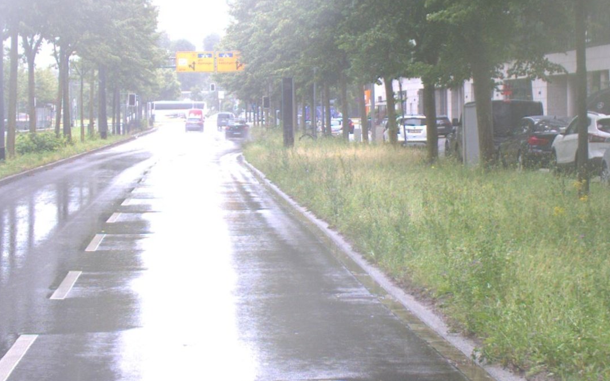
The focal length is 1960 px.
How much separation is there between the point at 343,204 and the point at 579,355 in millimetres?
19008

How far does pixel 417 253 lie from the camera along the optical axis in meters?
20.0

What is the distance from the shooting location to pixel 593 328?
11.0 m

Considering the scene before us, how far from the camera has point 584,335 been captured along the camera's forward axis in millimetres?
12049

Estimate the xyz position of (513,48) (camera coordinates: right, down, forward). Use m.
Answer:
(4.09, -2.77, 38.41)

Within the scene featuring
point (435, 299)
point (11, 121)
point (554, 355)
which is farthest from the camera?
point (11, 121)

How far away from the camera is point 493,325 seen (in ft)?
45.3

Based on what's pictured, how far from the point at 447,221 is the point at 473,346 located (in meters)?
8.41

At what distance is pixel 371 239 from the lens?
2382cm

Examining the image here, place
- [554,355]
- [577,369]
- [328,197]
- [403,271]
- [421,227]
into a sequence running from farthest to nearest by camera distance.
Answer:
[328,197], [421,227], [403,271], [554,355], [577,369]

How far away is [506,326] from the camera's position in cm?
1369

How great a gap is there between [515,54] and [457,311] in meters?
25.8

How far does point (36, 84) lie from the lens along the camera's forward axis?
2384 inches

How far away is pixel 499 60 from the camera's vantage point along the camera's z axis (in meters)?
40.9

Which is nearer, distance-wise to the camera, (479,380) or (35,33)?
(479,380)

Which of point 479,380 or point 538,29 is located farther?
point 538,29

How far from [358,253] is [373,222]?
3.57 metres

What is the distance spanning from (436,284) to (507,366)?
519 cm

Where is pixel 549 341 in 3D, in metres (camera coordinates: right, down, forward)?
(1.36, 0.83, 10.98)

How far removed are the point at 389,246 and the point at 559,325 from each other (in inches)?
345

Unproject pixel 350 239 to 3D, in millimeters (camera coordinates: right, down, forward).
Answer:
(628, 671, 26973)

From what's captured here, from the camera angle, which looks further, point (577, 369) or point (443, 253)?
point (443, 253)

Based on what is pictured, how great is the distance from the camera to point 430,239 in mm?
20481
